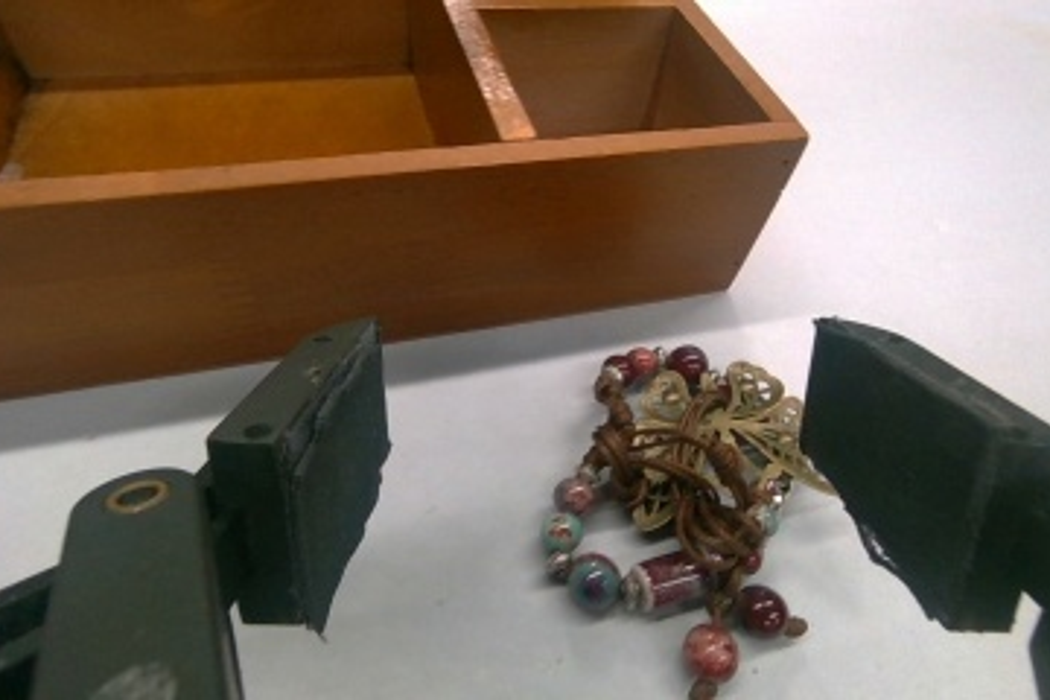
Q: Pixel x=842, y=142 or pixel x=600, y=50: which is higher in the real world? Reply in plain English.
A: Of pixel x=842, y=142 and pixel x=600, y=50, pixel x=600, y=50 is higher.
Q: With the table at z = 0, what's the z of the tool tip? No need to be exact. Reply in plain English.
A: The tool tip's height over the table is 4 centimetres.
